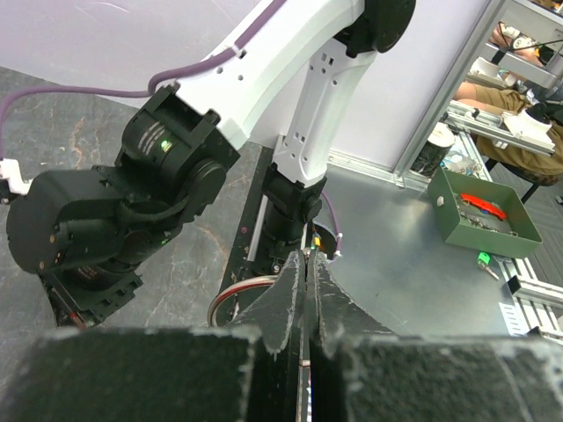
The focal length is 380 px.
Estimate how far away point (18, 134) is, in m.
0.624
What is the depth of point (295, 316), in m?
0.086
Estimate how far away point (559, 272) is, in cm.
226.9
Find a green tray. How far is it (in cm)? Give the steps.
Location: (501, 246)
Endpoints: (432, 202), (535, 229)
Apparent size = √((535 − 432)² + (229 − 202)²) = 106 px
True size ≈ 22.9 cm
Distance from the camera = focal length × true size / apparent size = 380 × 22.9 / 106 = 82.1 cm
